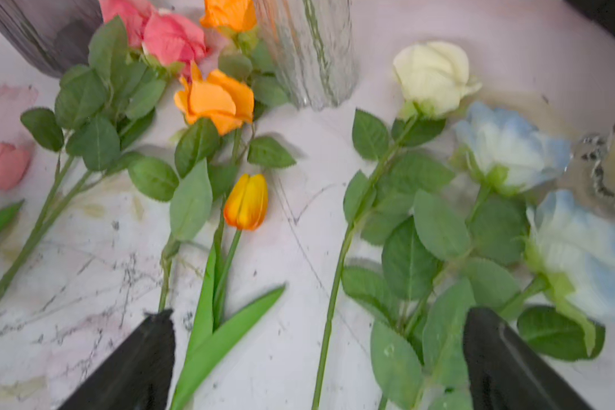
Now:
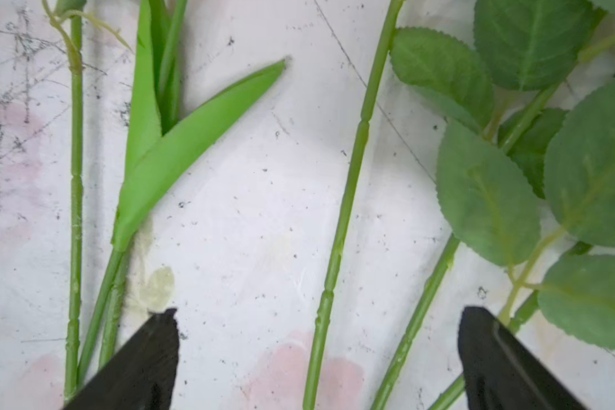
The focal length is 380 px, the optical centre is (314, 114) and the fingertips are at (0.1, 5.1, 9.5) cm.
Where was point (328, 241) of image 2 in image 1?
[308, 405]
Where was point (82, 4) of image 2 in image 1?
[175, 253]
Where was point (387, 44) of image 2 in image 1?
[339, 274]
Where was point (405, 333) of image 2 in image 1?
out of view
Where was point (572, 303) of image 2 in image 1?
out of view
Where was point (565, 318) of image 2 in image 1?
out of view
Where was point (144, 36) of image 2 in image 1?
[209, 271]
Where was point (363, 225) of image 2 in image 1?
[331, 396]
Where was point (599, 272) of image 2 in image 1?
[452, 404]
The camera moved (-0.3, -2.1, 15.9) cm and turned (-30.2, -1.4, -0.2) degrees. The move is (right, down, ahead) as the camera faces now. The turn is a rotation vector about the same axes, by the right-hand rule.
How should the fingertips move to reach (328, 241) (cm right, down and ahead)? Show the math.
In image 1: (308, 405)
Lens distortion: small, but non-square pixels can throw off triangulation
Depth by eye: about 17.5 cm
Right of the camera: about 0.6 cm
Down from the camera: about 5.4 cm
Offset = (right, down, depth) - fingertips = (0.6, 5.4, 17.5) - (0.1, 5.1, 9.5) = (0.5, 0.3, 8.0) cm
Between the fingers? no
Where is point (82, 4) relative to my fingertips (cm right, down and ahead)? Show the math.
In image 1: (175, 253)
Lens distortion: small
Without the rotation = (175, 253) rotated by (30.2, 1.4, 0.2) degrees = (192, 46)
Disparity in x = 192 - 82 = 110 px
Pixels from centre = 192 - 314 = -122 px
Depth = (focal length * move right - pixels from centre * move ahead) / disparity = (380 * (-0.3) - (-122) * 15.9) / 110 = (-114 - (-1939.8)) / 110 = 1825.8 / 110 = 16.6 cm
Right of the camera: about -10.2 cm
Down from the camera: about -4.5 cm
Offset = (right, down, depth) - fingertips = (-10.2, -4.5, 16.6) - (0.1, 5.1, 9.5) = (-10.3, -9.6, 7.1) cm
Between the fingers? no
